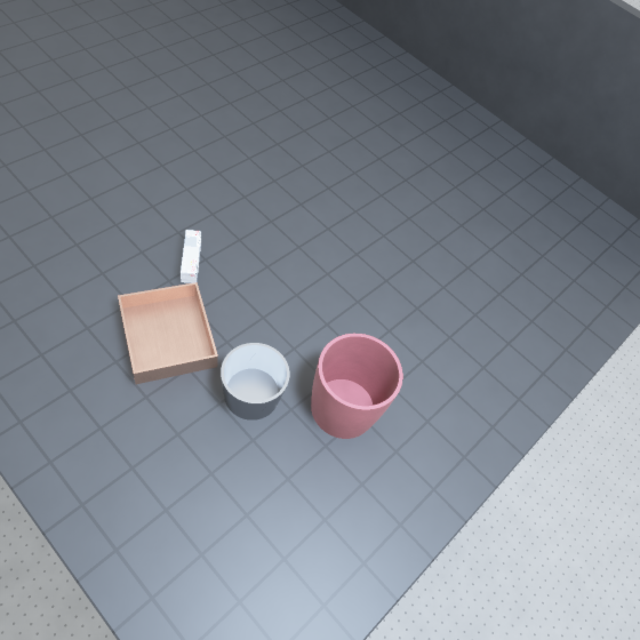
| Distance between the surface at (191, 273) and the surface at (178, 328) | 7.2 cm |
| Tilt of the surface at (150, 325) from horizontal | 0° |
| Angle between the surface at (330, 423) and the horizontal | 85° |
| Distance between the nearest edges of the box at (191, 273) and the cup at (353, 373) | 20.0 cm |
